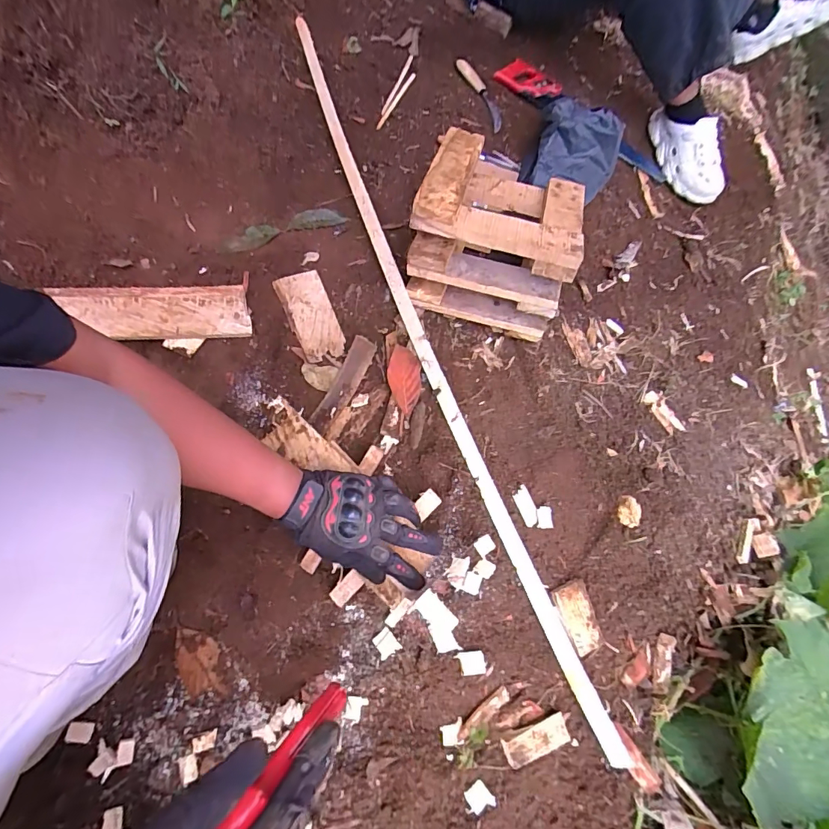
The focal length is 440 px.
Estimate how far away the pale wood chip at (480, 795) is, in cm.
54.1
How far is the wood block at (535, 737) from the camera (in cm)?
57.2
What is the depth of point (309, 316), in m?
0.728
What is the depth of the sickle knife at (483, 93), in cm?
102.2
